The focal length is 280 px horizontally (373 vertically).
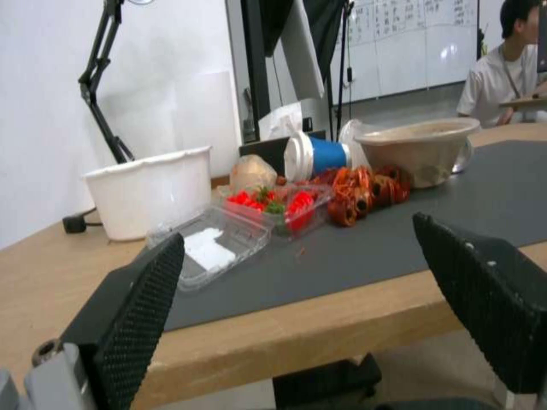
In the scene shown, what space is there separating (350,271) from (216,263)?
5.49 inches

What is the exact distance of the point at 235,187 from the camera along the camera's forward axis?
529mm

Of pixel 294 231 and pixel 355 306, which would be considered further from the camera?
pixel 294 231

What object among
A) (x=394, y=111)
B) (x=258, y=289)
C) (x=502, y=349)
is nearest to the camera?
(x=502, y=349)

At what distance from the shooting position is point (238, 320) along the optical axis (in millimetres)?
211

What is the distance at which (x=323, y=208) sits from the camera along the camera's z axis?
34.8cm

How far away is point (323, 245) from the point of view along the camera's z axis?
302 millimetres

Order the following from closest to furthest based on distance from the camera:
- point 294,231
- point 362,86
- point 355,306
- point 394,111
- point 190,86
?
point 355,306 → point 294,231 → point 190,86 → point 362,86 → point 394,111

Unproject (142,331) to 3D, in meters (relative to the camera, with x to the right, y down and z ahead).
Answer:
(-0.041, 0.028, 0.084)

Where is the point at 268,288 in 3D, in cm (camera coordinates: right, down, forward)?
(-0.6, 5.1, 24.2)

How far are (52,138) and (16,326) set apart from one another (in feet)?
2.059

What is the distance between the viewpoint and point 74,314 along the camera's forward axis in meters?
0.268

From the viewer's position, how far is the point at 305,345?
0.186 m

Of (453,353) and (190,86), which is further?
(453,353)

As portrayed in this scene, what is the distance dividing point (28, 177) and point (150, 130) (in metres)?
0.345

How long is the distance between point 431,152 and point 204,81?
21.74 inches

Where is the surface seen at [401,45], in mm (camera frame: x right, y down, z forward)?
(1162, -1142, 2533)

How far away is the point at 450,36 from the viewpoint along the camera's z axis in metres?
2.561

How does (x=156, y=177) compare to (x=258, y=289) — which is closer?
(x=258, y=289)

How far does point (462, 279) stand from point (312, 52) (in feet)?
4.242

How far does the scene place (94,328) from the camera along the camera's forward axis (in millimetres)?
70

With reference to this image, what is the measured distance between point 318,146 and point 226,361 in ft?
1.301

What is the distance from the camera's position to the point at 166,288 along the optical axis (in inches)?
3.97
